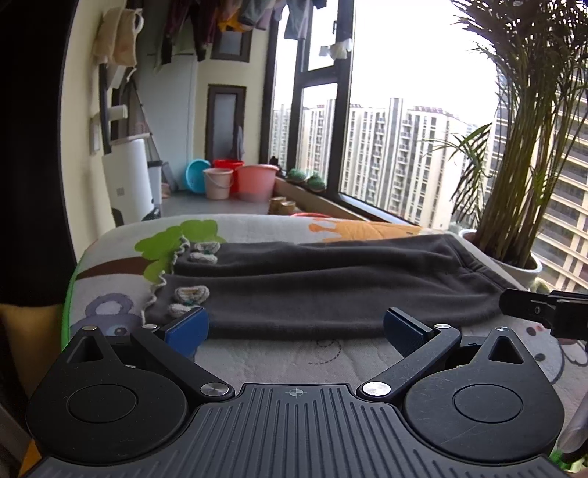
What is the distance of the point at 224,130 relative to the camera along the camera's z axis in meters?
2.66

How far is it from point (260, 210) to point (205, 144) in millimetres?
1095

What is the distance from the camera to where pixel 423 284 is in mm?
314

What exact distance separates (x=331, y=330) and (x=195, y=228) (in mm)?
288

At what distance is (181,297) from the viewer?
0.24m

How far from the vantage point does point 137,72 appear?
1911mm

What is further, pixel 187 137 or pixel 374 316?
pixel 187 137

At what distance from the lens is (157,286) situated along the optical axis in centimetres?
24.2

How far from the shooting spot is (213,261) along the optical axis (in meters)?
0.32

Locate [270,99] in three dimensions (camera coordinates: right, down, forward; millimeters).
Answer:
(-259, -1526, 2641)

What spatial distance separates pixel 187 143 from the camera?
8.145 feet

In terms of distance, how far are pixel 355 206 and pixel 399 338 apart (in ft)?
5.46

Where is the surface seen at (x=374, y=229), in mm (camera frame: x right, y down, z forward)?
(151, -25, 508)

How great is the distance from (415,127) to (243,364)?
1.55m

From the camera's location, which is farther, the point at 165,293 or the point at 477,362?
the point at 165,293

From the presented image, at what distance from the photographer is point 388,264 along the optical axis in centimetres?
33.9

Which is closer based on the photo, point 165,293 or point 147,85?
point 165,293

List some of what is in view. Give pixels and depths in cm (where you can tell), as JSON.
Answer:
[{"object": "trousers", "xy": [331, 290], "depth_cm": 29.5}, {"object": "padded table", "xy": [110, 250], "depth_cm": 35.2}, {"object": "pale cord", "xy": [163, 281]}]
